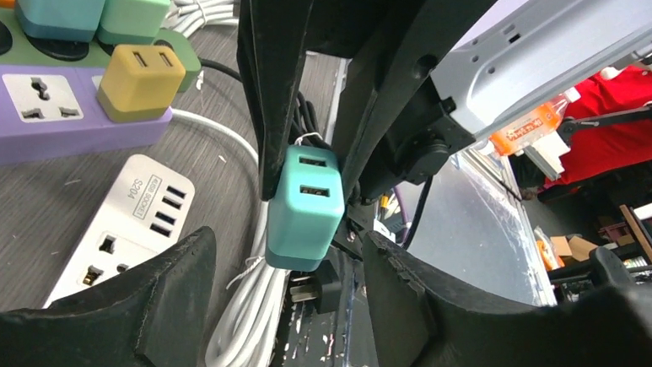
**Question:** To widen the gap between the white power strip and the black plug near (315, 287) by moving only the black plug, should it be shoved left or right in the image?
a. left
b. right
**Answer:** b.

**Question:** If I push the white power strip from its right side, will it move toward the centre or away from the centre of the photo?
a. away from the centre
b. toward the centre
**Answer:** a.

